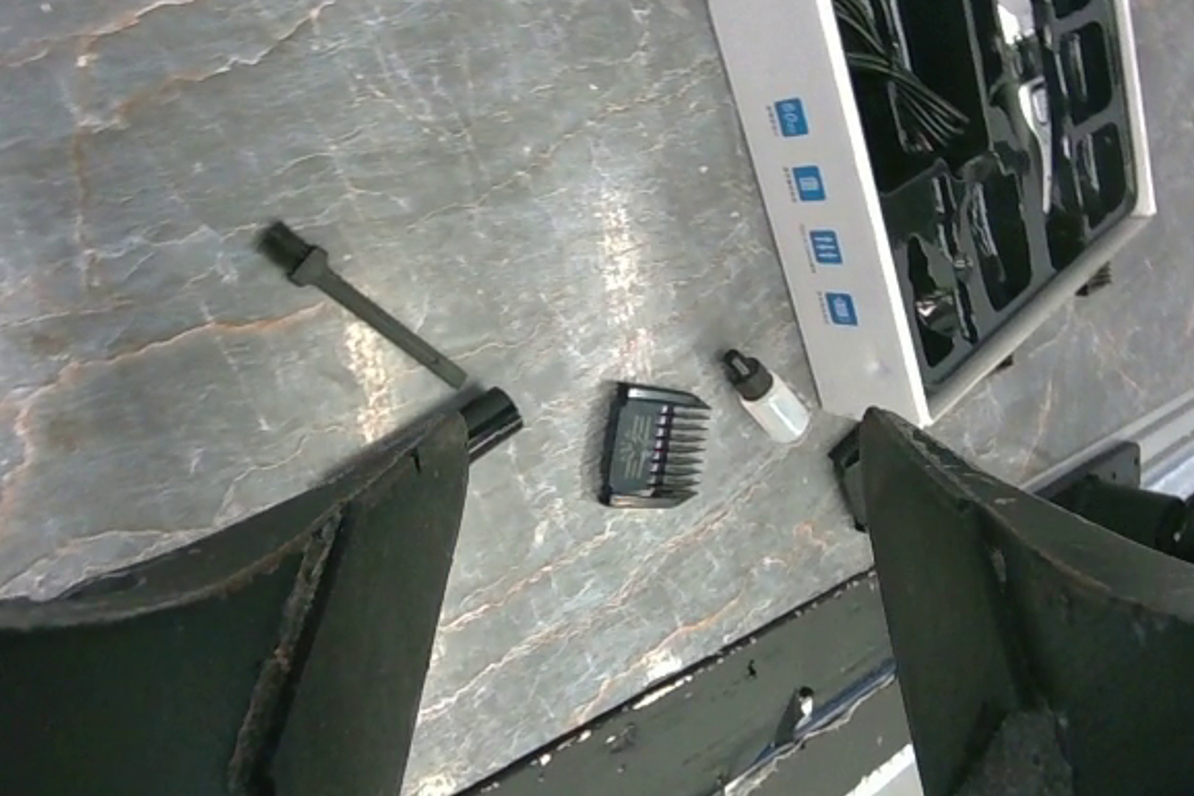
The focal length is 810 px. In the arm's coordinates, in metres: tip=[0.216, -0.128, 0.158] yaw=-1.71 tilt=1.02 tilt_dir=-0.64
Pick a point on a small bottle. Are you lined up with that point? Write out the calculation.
Small bottle: at (775, 408)
Going straight down, the gripper lands at: (386, 366)
Offset right in the image ≈ 0.167 m
Offset up in the image ≈ -0.028 m
Image right, in the arm's axes = (cos(yaw), sin(yaw)) = (cos(-1.71), sin(-1.71)) = (-0.139, -0.990)
Image up, in the arm's axes = (-sin(yaw), cos(yaw)) = (0.990, -0.139)
Move = offset right · image right + offset up · image up = 0.167 · (-0.139, -0.990) + (-0.028) · (0.990, -0.139) = (-0.051, -0.161) m
New position = tip + move = (0.216, -0.128) + (-0.051, -0.161) = (0.165, -0.289) m
Length of the move = √((-0.051)² + (-0.161)²) = 0.169 m
Lined up (within 0.02 m)? 0.169 ≥ 0.02, so no
